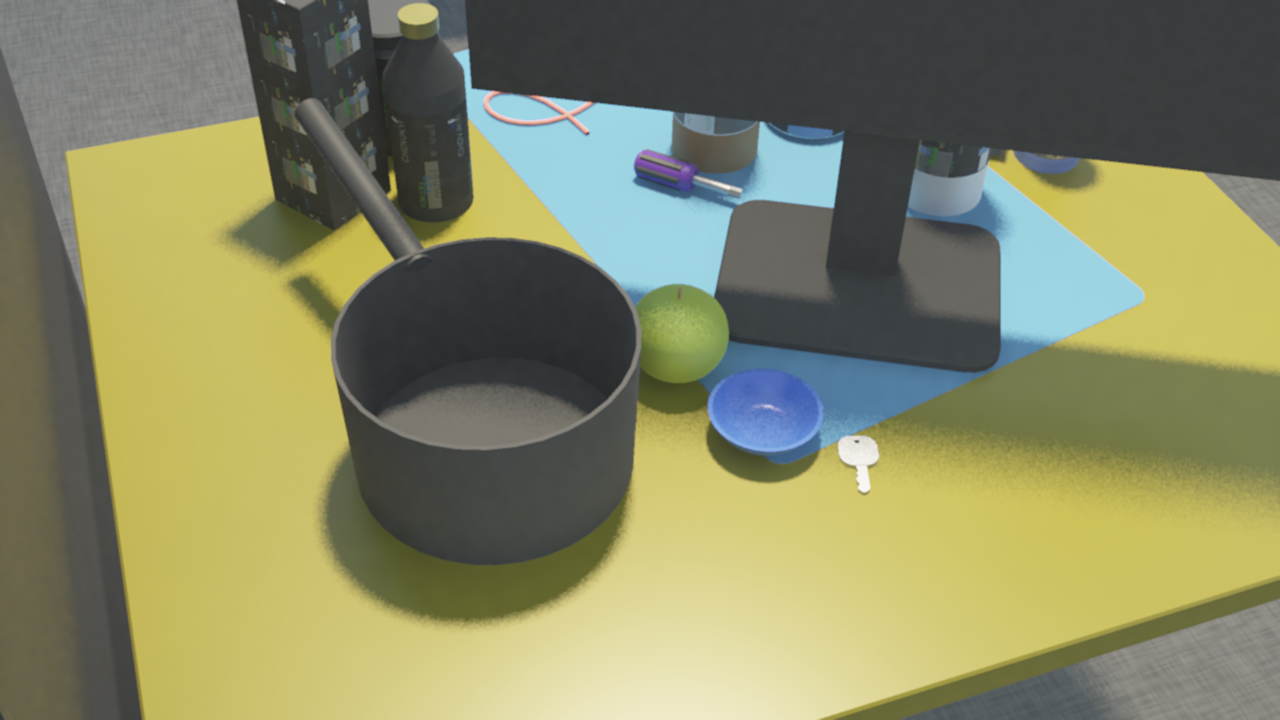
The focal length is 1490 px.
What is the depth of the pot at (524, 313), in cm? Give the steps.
Actual size ≈ 19.8 cm
Opposite edges: (331, 343), (629, 298)
Size in the image = √((629 - 331)² + (343 - 298)²) = 301 px
Depth = focal length · actual size / size in the image = 1490 · 19.8 / 301 = 98.0 cm
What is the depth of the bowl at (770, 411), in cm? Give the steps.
Actual size ≈ 8.1 cm
Opposite edges: (708, 411), (822, 411)
Size in the image = 822 - 708 = 114 px
Depth = focal length · actual size / size in the image = 1490 · 8.1 / 114 = 105.9 cm
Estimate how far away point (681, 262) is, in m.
1.19
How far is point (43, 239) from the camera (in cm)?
119.6
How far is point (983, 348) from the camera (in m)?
1.11
